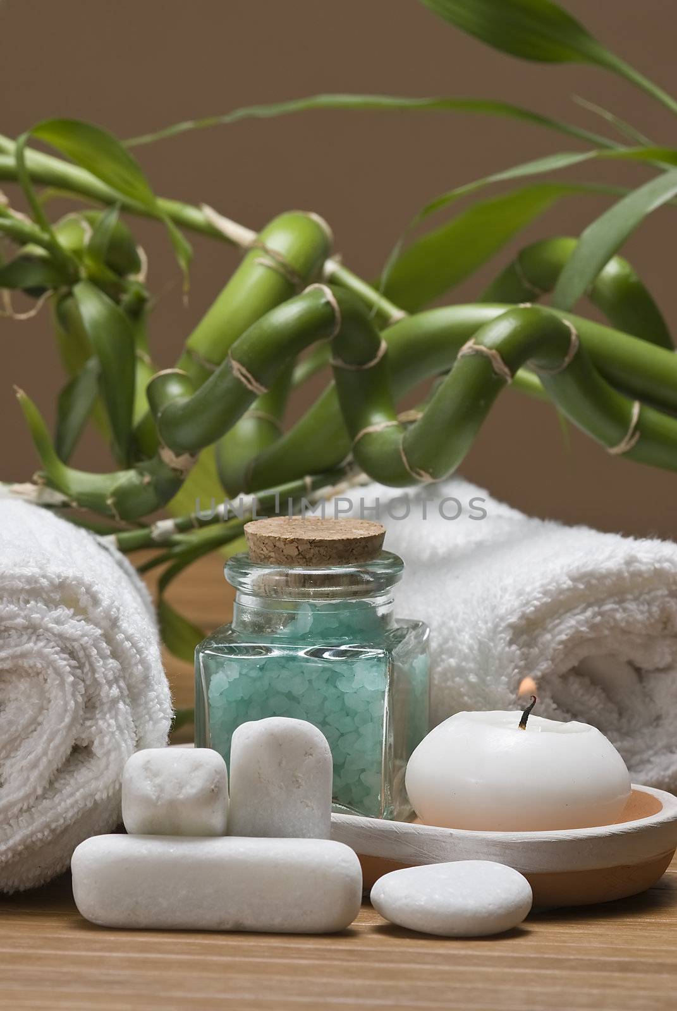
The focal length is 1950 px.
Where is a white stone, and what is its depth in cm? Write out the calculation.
Location: (217, 884)
Opposite edges: (73, 879), (360, 888)
Size in pixels = sqrt((360 - 73)^2 + (888 - 879)^2) = 287 px
Real size: about 7.8 cm
Distance = focal length * real size / size in pixels = 1950 * 7.8 / 287 = 53.0 cm
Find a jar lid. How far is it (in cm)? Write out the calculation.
Location: (314, 541)
Opposite edges: (247, 540), (382, 541)
Size in pixels = sqrt((382 - 247)^2 + (541 - 540)^2) = 135 px
Real size: about 4.2 cm
Distance = focal length * real size / size in pixels = 1950 * 4.2 / 135 = 60.7 cm
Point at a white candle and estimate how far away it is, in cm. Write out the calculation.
Location: (515, 774)
Opposite edges: (408, 771), (628, 778)
Size in pixels = sqrt((628 - 408)^2 + (778 - 771)^2) = 220 px
Real size: about 6.4 cm
Distance = focal length * real size / size in pixels = 1950 * 6.4 / 220 = 56.7 cm
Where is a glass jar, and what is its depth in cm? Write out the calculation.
Location: (323, 670)
Opposite edges: (225, 566), (410, 813)
Size in pixels = sqrt((410 - 225)^2 + (813 - 566)^2) = 309 px
Real size: about 9.4 cm
Distance = focal length * real size / size in pixels = 1950 * 9.4 / 309 = 59.3 cm
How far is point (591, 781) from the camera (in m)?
0.560
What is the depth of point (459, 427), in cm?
68.0
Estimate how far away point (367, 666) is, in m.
0.583
